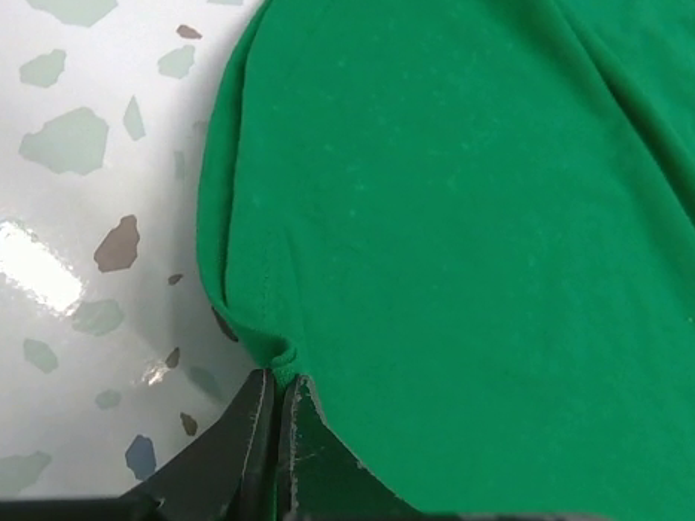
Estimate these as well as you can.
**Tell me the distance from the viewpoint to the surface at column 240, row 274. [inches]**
Around 7.5 inches.

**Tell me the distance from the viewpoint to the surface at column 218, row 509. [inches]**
Around 2.6 inches.

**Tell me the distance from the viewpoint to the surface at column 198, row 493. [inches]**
Around 2.9 inches.

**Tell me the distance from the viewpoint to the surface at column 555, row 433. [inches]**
Around 10.1 inches.

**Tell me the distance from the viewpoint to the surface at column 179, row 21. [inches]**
Around 8.3 inches.

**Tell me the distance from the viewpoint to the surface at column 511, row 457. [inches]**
Around 9.5 inches.

